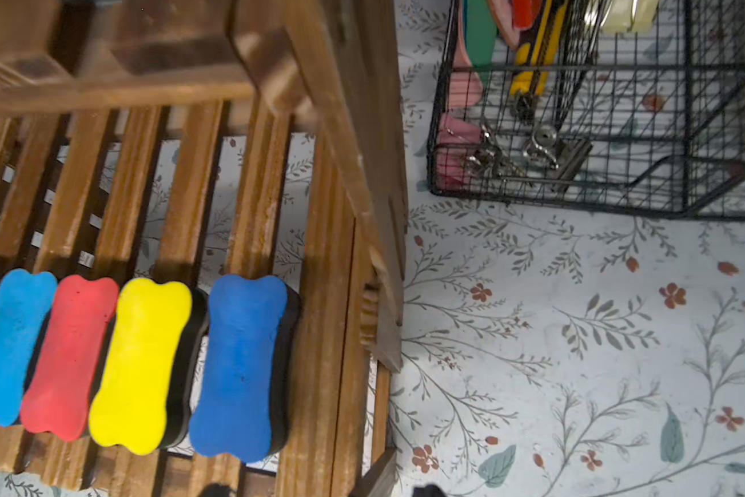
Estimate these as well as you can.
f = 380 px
Question: Let's figure out how wide the blue eraser at (240, 418) is. (in m)
Answer: Approx. 0.036 m

Question: Measure the red eraser at (84, 307) to the blue eraser at (240, 418), straight line. (in m)
Answer: Approx. 0.102 m

Question: What's the z-distance of the blue eraser at (240, 418) from the camera, in m?
Answer: Approx. 0.159 m

